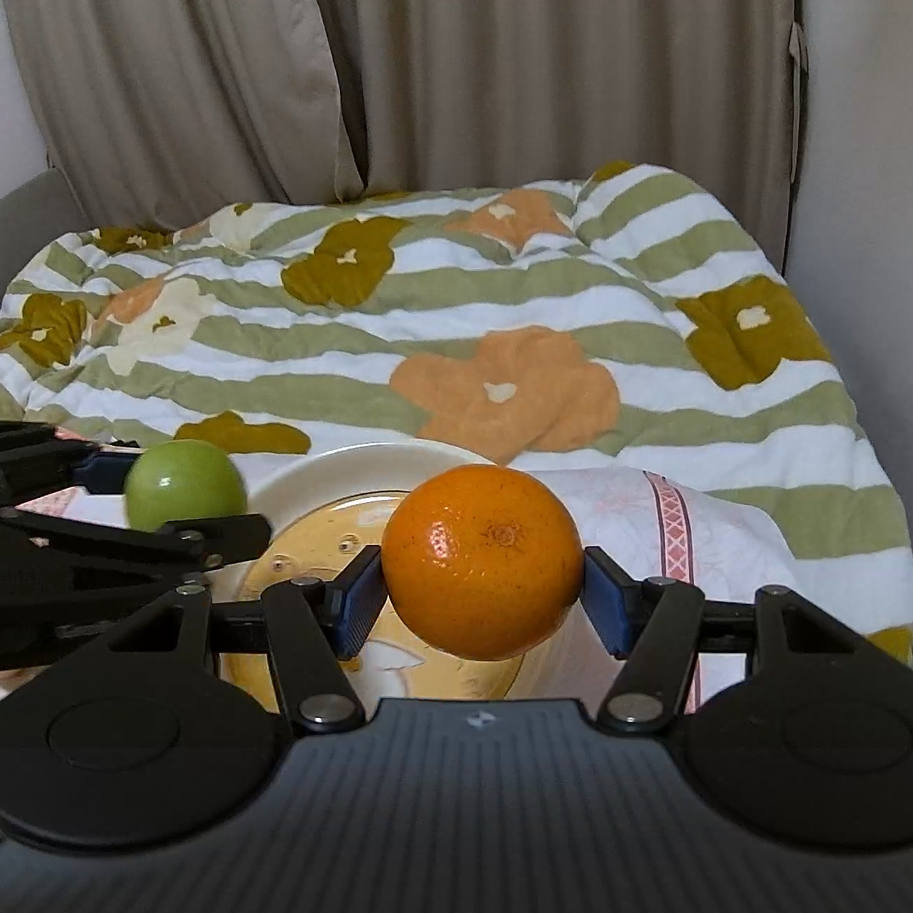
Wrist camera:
<question>How wide is the large orange, so I know how far to open the claw in cm? Number only.</question>
<answer>5.0</answer>
<question>How far off is the smaller green apple from whoever took this picture in cm? Number only.</question>
<answer>17.2</answer>
<question>Tell me the distance from the viewpoint to the large orange. Answer in cm. Number only.</question>
<answer>12.0</answer>
